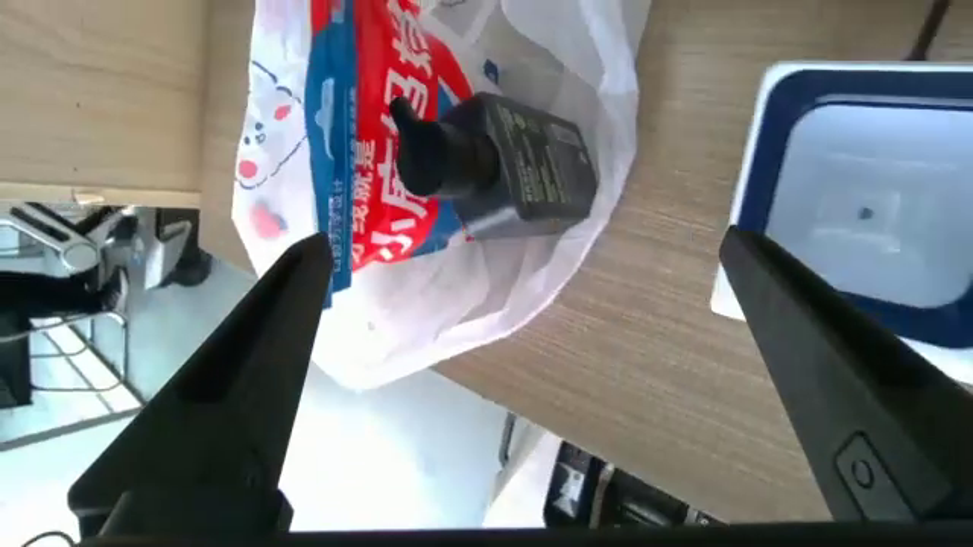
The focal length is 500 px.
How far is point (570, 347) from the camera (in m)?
0.30
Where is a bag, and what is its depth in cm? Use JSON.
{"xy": [437, 290], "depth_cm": 33.8}
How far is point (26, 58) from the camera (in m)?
0.45
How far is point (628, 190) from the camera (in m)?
0.28
